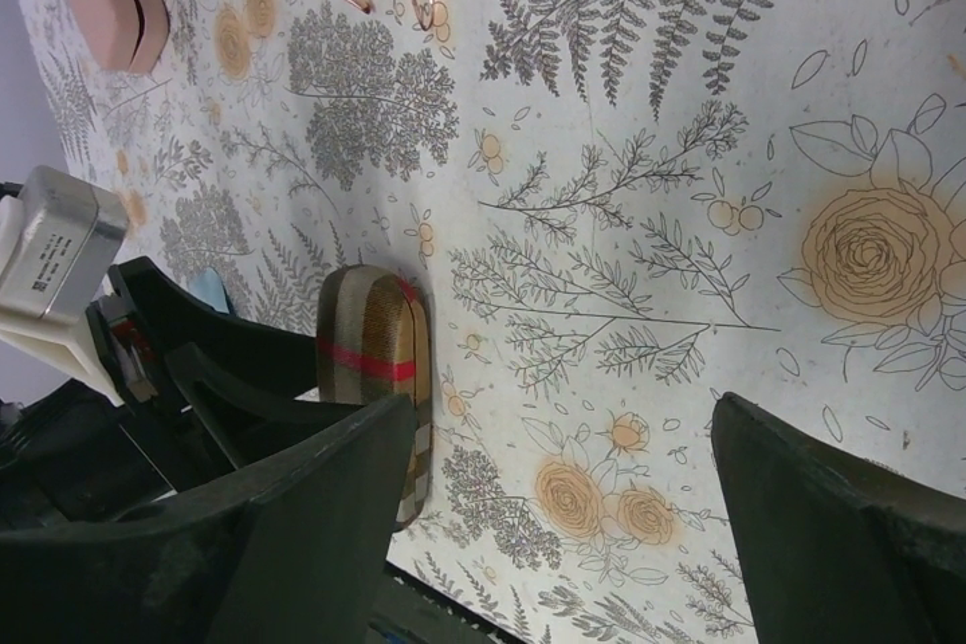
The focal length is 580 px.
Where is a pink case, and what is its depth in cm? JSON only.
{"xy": [125, 52], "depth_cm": 38.0}
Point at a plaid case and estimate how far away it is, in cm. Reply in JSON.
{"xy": [374, 345], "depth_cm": 28.5}
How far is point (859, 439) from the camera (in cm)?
18.8
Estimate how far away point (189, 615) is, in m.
0.062
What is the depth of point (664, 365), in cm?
22.4
